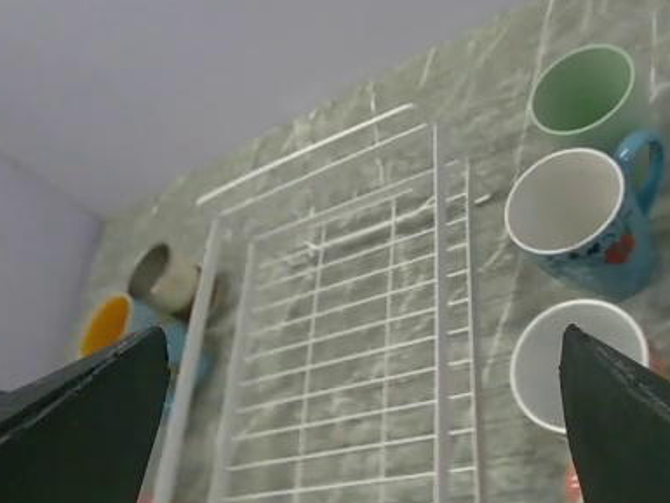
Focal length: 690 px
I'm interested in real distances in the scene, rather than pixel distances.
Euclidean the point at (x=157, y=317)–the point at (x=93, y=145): 393 millimeters
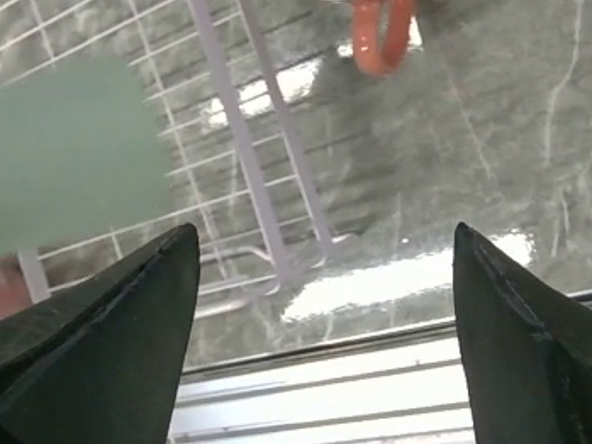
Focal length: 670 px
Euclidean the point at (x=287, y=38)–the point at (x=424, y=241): 163 millimeters
